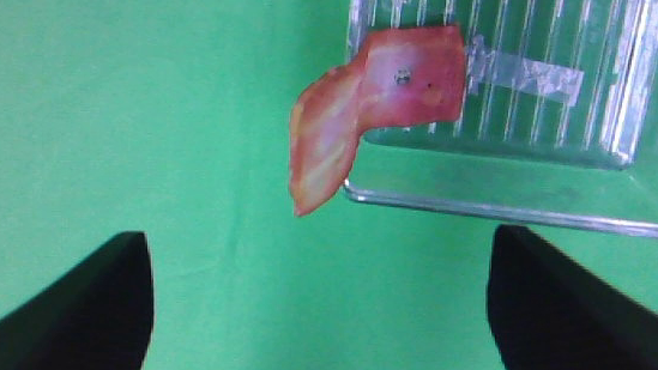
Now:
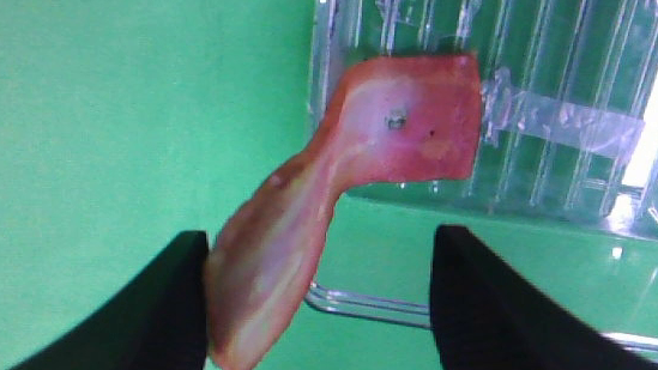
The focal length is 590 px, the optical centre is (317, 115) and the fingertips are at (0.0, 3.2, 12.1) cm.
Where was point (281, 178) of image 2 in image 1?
[336, 72]
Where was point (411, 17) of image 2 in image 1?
[412, 0]
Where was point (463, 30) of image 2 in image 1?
[449, 9]
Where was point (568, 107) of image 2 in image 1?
[526, 62]
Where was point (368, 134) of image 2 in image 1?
[382, 88]
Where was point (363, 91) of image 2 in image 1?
[379, 54]
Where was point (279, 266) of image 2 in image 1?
[331, 141]
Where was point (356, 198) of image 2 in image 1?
[374, 143]
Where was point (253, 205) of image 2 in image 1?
[315, 87]
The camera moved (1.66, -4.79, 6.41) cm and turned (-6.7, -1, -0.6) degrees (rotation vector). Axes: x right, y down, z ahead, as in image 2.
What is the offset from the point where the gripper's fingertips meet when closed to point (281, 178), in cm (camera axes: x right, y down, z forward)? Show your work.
Match in image 1: (336, 72)
Lens distortion: small
With the camera's turn undone = (336, 72) rotated by (6.7, 1, 0.6) degrees = (348, 2)
Parallax in y = 2 - 178 = -176 px
Pixels from centre = 2 - 115 = -113 px
Depth = (focal length * move down - pixels from centre * move ahead) / parallax = (590 * (-4.79) - (-113) * 6.41) / (-176) = (-2826.1 - (-724.33)) / (-176) = -2101.77 / (-176) = 11.9 cm
Right of the camera = (x - centre x) * depth / focal length = (281 - 317) * 11.9 / 590 = -0.7 cm
Down from the camera = (y - centre y) * depth / focal length = (178 - 115) * 11.9 / 590 = 1.3 cm
From the fingertips = (right, down, depth) - fingertips = (-0.7, 1.3, 11.9) - (0.0, 3.2, 12.1) = (-0.7, -1.9, -0.2) cm
Between the fingers? maybe
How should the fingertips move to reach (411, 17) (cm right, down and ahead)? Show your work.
Match in image 1: (412, 0)
Lens distortion: small
With the camera's turn undone = (412, 0) rotated by (6.7, 1, 0.6) degrees = (427, -73)
Parallax in y = -73 - 17 = -90 px
Pixels from centre = -73 - 115 = -188 px
Depth = (focal length * move down - pixels from centre * move ahead) / parallax = (590 * (-4.79) - (-188) * 6.41) / (-90) = (-2826.1 - (-1205.08)) / (-90) = -1621.02 / (-90) = 18.0 cm
Right of the camera = (x - centre x) * depth / focal length = (411 - 317) * 18.0 / 590 = 2.9 cm
Down from the camera = (y - centre y) * depth / focal length = (17 - 115) * 18.0 / 590 = -3.0 cm
From the fingertips = (right, down, depth) - fingertips = (2.9, -3.0, 18.0) - (0.0, 3.2, 12.1) = (2.9, -6.2, 5.9) cm
Between the fingers? no
